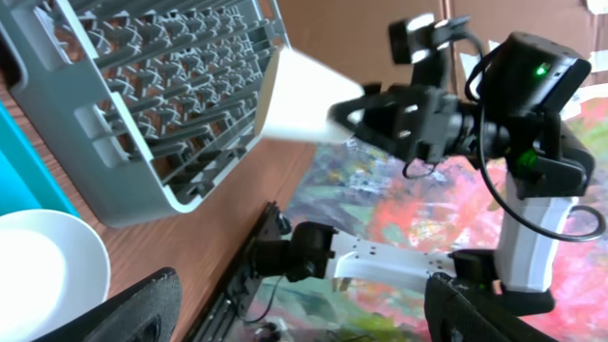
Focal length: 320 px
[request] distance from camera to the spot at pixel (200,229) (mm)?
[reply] 482 millimeters
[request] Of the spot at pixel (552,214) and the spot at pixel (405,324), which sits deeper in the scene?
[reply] The spot at pixel (405,324)
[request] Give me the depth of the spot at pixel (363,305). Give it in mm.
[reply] 1143 millimeters
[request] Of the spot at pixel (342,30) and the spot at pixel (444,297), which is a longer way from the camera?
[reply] The spot at pixel (342,30)
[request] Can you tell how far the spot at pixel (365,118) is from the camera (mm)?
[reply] 279 millimeters
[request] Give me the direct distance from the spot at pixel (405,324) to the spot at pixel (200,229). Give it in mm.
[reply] 943 millimeters
